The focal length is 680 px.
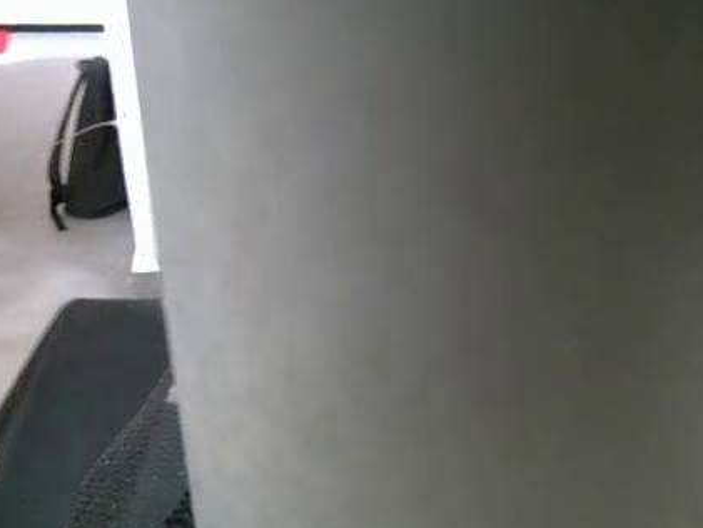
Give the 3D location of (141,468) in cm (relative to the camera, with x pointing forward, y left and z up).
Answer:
(6.8, 2.1, -2.1)

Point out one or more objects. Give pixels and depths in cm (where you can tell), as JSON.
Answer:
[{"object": "backpack", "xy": [94, 161]}, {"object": "leg", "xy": [505, 236], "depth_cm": 4.7}]

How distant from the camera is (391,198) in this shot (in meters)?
0.05

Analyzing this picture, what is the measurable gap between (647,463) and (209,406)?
0.04 metres

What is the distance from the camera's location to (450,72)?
44 millimetres

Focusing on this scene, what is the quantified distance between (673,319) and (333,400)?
0.03 meters

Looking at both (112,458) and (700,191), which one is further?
(112,458)

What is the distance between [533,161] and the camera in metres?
0.04

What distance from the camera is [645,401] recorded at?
0.169ft

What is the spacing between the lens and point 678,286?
0.157ft

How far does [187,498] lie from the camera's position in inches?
2.65

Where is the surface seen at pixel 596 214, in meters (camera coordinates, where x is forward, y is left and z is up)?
(0.046, -0.017, 0.003)

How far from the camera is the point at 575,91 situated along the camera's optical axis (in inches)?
1.70

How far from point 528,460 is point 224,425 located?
26 millimetres

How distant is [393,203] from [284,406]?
0.02 metres

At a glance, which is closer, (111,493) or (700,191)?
(700,191)

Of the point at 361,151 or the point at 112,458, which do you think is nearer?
the point at 361,151

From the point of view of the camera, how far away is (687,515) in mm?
57
